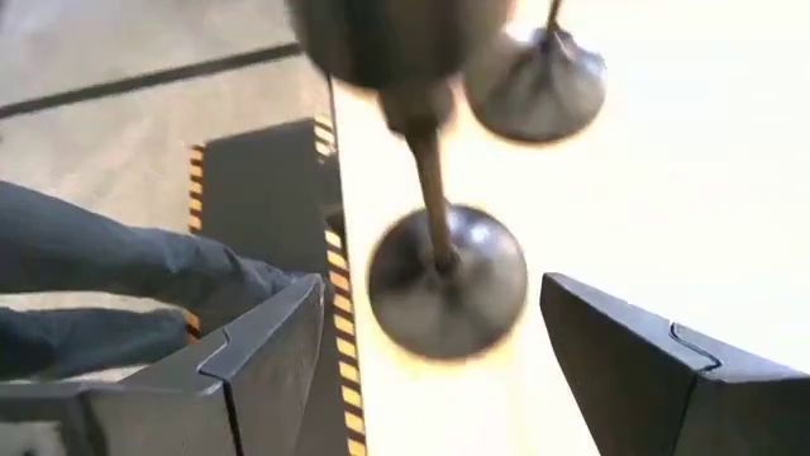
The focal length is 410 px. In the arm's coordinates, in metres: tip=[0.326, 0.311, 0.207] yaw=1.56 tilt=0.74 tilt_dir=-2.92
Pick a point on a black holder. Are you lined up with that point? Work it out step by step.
Black holder: pixel (446, 281)
Spot straight below the gripper: (456, 321)
Offset right in the picture ≈ -0.003 m
Offset up in the picture ≈ 0.014 m
Picture right, in the arm's axes = (cos(yaw), sin(yaw)) = (cos(1.56), sin(1.56)) = (0.011, 1.000)
Picture up, in the arm's axes = (-sin(yaw), cos(yaw)) = (-1.000, 0.011)
Move = offset right · picture right + offset up · picture up = -0.003 · (0.011, 1.000) + 0.014 · (-1.000, 0.011) = (-0.014, -0.003) m
Target = tip + move = (0.326, 0.311) + (-0.014, -0.003) = (0.312, 0.308) m
Length of the move = √((-0.014)² + (-0.003)²) = 0.014 m
Lined up (within 0.02 m)? 0.014 < 0.02, so yes
